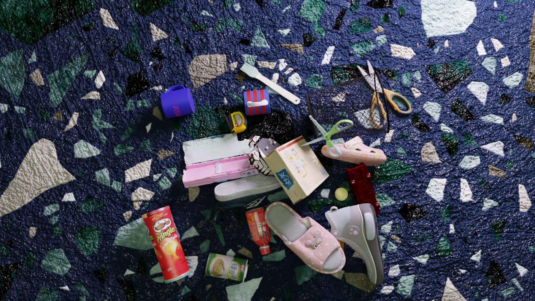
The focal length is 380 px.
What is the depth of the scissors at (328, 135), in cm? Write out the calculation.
Opposite edges: (309, 115), (347, 128)
Physical size across the line of sight: about 11.4 cm
Apparent size = sqrt((347 - 309)^2 + (128 - 115)^2) = 40 px
Depth = focal length * physical size / apparent size = 380 * 11.4 / 40 = 108.3 cm
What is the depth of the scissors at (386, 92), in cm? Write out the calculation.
Opposite edges: (357, 66), (411, 112)
Physical size across the line of sight: about 22.4 cm
Apparent size = sqrt((411 - 357)^2 + (112 - 66)^2) = 71 px
Depth = focal length * physical size / apparent size = 380 * 22.4 / 71 = 119.9 cm
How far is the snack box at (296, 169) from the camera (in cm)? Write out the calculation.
Opposite edges: (281, 145), (312, 192)
Physical size across the line of sight: about 16.3 cm
Apparent size = sqrt((312 - 281)^2 + (192 - 145)^2) = 56 px
Depth = focal length * physical size / apparent size = 380 * 16.3 / 56 = 110.6 cm
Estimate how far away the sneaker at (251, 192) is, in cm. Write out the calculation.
Opposite edges: (215, 198), (279, 183)
Physical size across the line of sight: about 20.0 cm
Apparent size = sqrt((279 - 215)^2 + (198 - 183)^2) = 66 px
Depth = focal length * physical size / apparent size = 380 * 20.0 / 66 = 115.2 cm
